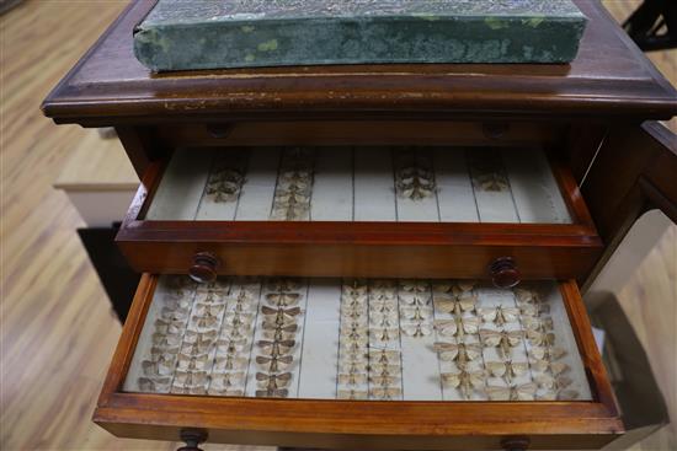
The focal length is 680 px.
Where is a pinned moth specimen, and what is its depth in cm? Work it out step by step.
Position in the image: (512, 392)
Endpoints: (486, 393), (536, 391)
Span in the image = sqrt((536 - 486)^2 + (393 - 391)^2) = 50 px
True span ≈ 3.9 cm
Distance from the camera = focal length * true span / span in the image = 680 * 3.9 / 50 = 53.0 cm
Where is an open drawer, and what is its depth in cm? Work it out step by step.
Position in the image: (361, 213)
Endpoints: (132, 213), (590, 220)
Span in the image = sqrt((590 - 132)^2 + (220 - 213)^2) = 458 px
True span ≈ 39.4 cm
Distance from the camera = focal length * true span / span in the image = 680 * 39.4 / 458 = 58.5 cm
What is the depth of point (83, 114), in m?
0.51
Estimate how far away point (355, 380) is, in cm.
55.4
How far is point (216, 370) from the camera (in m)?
0.57
